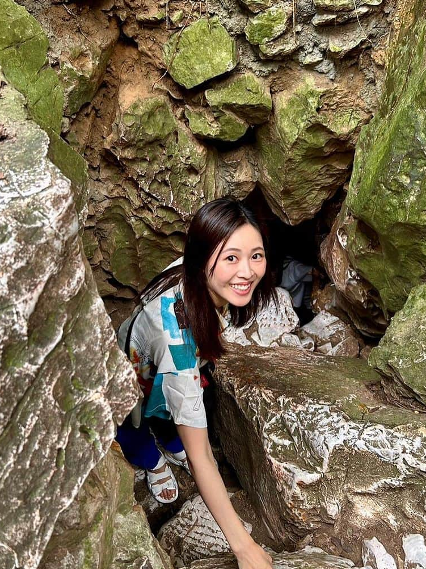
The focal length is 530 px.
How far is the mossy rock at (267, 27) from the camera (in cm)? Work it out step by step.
Endpoints: (245, 36), (290, 13)
Real span ~ 31.3 cm
Span in the image = sqrt((290 - 245)**2 + (36 - 13)**2) = 51 px
Depth = focal length * real span / span in the image = 530 * 31.3 / 51 = 325.3 cm
